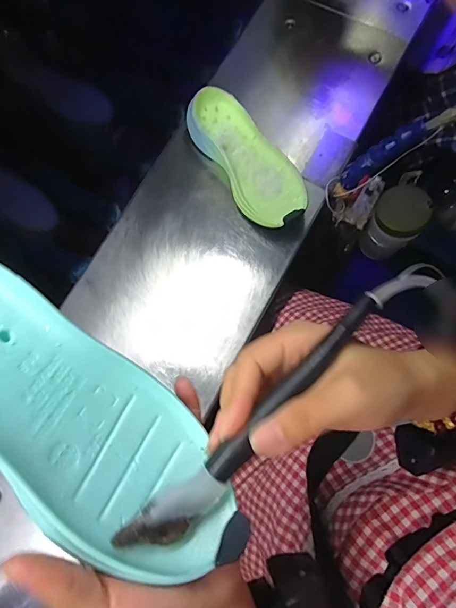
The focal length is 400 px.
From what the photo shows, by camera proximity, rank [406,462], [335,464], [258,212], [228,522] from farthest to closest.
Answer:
[258,212] → [335,464] → [406,462] → [228,522]

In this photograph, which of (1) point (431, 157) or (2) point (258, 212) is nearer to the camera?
(2) point (258, 212)

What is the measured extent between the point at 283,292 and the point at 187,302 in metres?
0.17

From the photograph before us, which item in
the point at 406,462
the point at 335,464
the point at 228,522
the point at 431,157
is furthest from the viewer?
the point at 431,157

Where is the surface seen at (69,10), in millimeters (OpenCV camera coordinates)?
(-297, -551, 750)

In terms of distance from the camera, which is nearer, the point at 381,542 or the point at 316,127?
the point at 381,542

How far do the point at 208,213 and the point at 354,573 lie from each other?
0.43 m

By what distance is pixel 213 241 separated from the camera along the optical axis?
0.54 m

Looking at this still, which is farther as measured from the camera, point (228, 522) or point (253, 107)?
point (253, 107)

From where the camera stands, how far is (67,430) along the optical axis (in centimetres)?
20.1

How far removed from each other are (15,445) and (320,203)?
0.48 meters

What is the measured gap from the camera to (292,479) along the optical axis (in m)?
0.41

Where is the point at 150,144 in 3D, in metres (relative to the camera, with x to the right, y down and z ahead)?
(-0.125, -0.255, 0.640)

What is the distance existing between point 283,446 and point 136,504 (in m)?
0.08

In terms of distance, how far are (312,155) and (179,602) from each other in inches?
21.11

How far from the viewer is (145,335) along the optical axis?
1.694 feet

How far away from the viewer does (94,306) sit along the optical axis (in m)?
0.52

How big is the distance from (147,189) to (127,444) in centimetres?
42.9

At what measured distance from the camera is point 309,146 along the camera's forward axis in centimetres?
57.1

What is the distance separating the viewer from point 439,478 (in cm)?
33.0

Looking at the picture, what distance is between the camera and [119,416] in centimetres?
21.9

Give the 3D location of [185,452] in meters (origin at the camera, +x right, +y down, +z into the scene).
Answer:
(-0.024, 0.084, 0.227)

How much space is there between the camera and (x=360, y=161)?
0.49 metres
